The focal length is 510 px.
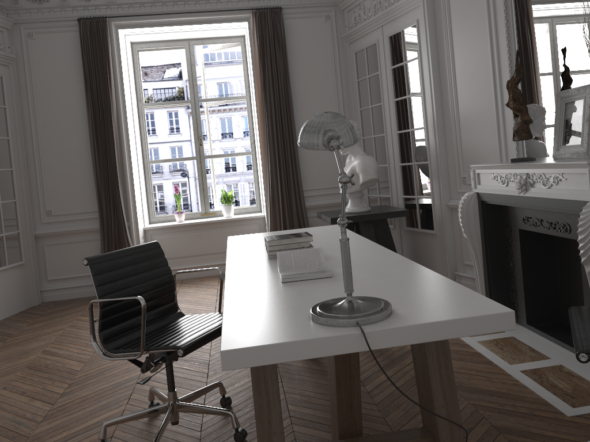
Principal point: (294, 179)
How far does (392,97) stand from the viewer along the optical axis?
5.26 m

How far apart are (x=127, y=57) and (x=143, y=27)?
1.67 feet

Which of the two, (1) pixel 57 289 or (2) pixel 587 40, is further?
(1) pixel 57 289

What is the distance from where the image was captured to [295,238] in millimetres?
2874

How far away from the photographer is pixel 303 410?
262cm

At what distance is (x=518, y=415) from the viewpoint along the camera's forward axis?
237 cm

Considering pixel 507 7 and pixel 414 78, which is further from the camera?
pixel 414 78

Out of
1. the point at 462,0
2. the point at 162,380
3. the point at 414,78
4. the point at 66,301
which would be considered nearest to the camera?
the point at 162,380

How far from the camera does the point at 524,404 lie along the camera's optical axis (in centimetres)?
246

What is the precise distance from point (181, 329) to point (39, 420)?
111 centimetres

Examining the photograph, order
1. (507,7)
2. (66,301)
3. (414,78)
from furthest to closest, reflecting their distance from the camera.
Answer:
(66,301) > (414,78) > (507,7)

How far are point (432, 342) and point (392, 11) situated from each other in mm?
3970

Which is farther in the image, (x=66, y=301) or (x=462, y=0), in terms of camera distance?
(x=66, y=301)

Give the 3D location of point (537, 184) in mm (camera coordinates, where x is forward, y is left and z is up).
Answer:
(2997, -1429, -28)

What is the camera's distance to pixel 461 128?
4.46 meters

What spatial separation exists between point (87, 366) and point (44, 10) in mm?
4072

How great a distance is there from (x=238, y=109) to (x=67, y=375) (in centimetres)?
664

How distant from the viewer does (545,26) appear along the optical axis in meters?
3.37

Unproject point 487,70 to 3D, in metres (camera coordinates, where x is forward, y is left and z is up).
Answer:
(4.12, -1.55, 0.88)

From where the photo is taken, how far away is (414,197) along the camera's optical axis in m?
5.07

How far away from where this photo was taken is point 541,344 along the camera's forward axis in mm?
3175

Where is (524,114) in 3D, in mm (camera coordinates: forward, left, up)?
(3392, -1525, 433)

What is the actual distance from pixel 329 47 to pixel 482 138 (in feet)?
8.30
